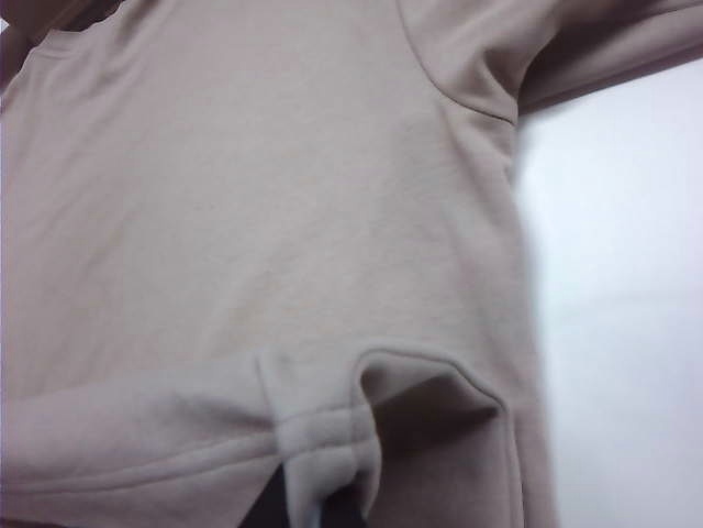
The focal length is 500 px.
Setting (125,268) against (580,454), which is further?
(125,268)

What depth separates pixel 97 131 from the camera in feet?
1.163

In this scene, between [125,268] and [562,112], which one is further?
[125,268]

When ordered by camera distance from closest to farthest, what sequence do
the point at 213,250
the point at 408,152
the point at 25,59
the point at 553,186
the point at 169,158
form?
the point at 553,186 → the point at 408,152 → the point at 213,250 → the point at 169,158 → the point at 25,59

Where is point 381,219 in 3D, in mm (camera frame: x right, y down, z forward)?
(9, -16, 191)

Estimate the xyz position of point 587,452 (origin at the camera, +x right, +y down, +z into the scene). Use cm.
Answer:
(6.2, 5.1, 13.6)

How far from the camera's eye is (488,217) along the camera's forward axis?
164 millimetres

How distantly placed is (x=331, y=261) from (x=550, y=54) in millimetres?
107

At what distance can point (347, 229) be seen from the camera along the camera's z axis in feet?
0.656

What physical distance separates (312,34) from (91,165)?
0.623 feet

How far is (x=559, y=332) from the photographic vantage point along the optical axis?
0.488 feet

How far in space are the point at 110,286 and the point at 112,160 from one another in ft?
0.307

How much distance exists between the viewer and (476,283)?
157 mm

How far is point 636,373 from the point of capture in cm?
13.5

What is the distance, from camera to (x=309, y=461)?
8.9 cm

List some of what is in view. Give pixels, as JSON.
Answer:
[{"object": "stitched band", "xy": [122, 476]}]

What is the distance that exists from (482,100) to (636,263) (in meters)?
0.073

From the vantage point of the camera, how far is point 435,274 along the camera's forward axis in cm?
16.6
